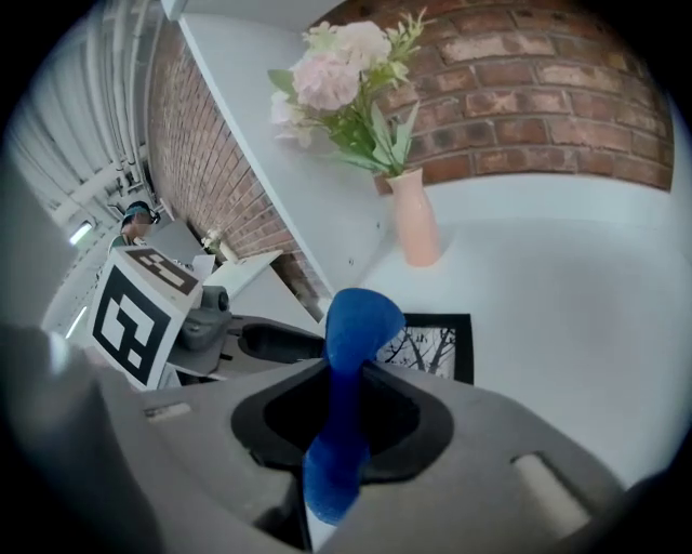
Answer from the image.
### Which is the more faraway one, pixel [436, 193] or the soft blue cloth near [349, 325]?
My answer is pixel [436, 193].

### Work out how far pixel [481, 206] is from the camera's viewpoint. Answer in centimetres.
It's roughly 23.4 cm from the lens.

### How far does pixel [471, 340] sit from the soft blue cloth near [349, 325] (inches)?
Best guess: 4.2 in.

